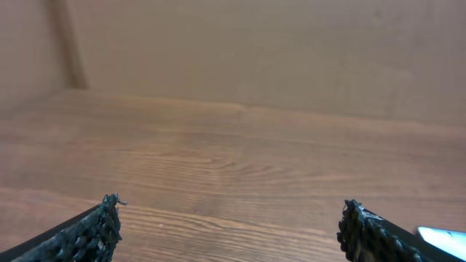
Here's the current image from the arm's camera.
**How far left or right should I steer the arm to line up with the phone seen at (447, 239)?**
It comes to 25.9 cm right.

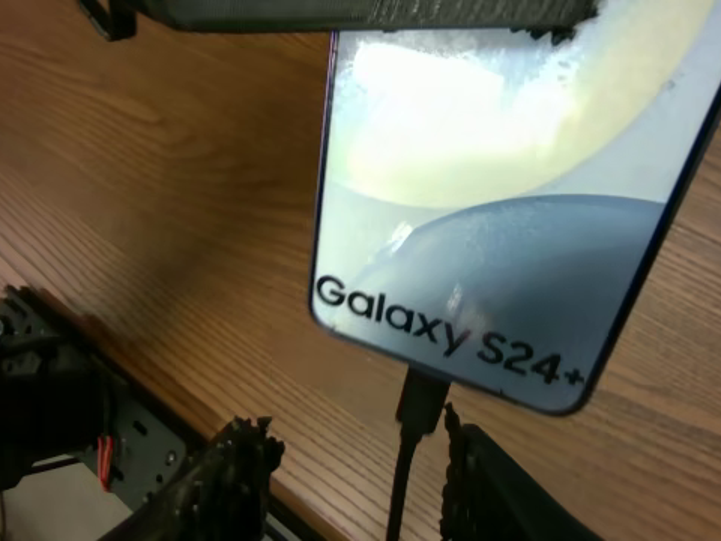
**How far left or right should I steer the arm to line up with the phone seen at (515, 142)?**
It comes to 3.0 cm right.

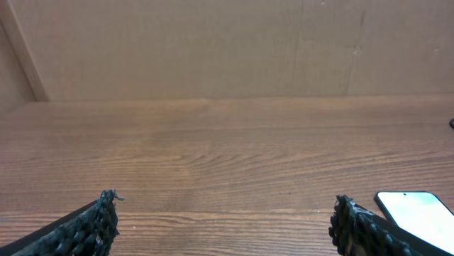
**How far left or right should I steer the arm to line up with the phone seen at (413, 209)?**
It comes to 23.6 cm right.

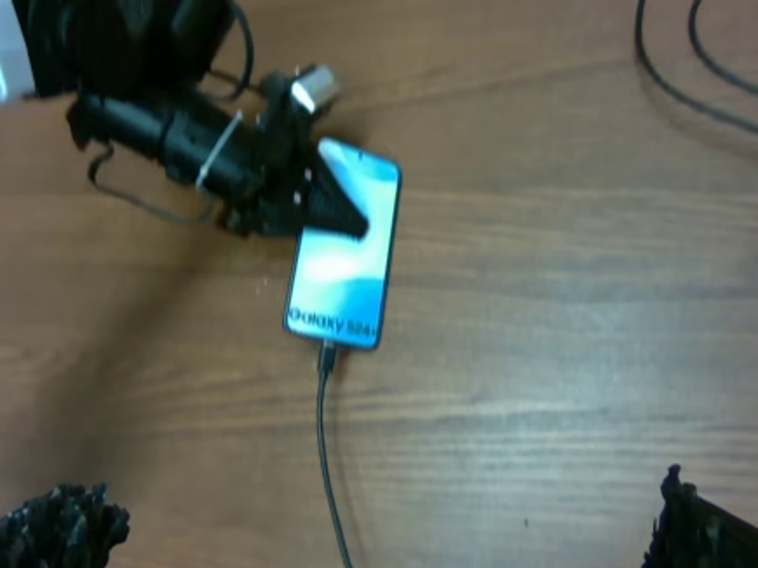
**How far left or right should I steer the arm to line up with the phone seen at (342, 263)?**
It comes to 3.5 cm left.

